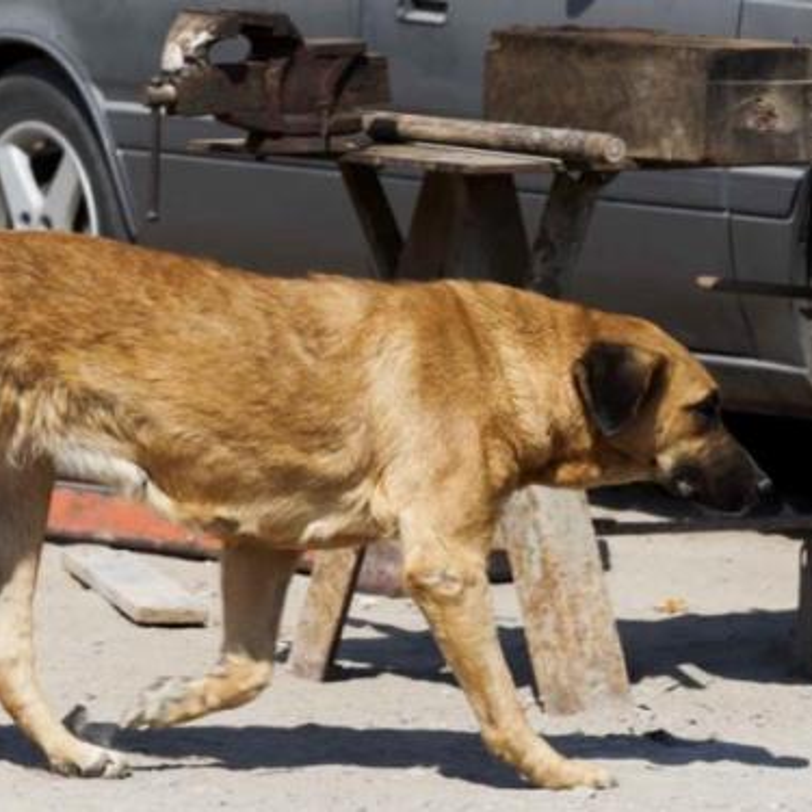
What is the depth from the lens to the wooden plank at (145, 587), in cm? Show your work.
Edge pixels: (69, 548), (201, 627)
Real size across the view ≈ 39.6 cm
Size in the image = √((201 - 69)² + (627 - 548)²) = 154 px
Focal length ≈ 6440 px
Distance from the camera = focal length · real size / size in the image = 6440 · 39.6 / 154 = 1656.0 cm
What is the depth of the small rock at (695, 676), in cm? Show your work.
Edge pixels: (674, 666), (710, 686)
Real size across the view ≈ 9.9 cm
Size in the image = √((710 - 674)² + (686 - 666)²) = 41 px
Distance from the camera = focal length · real size / size in the image = 6440 · 9.9 / 41 = 1555.0 cm
